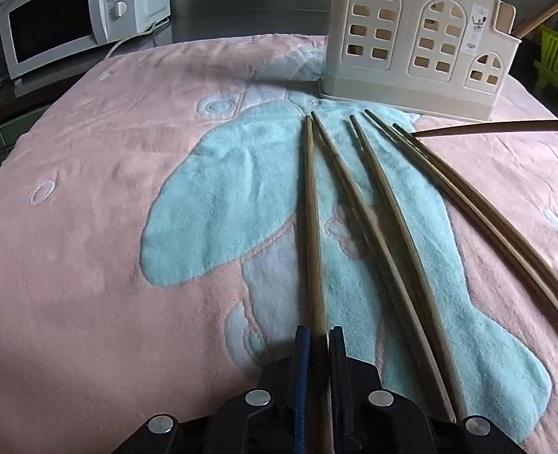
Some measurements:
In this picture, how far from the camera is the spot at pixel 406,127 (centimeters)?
24.9

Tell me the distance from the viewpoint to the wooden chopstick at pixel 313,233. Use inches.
6.5

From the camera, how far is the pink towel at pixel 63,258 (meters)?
0.153

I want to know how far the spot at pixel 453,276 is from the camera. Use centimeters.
14.6

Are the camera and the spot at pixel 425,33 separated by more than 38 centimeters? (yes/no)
no

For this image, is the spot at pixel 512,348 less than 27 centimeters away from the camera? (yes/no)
yes

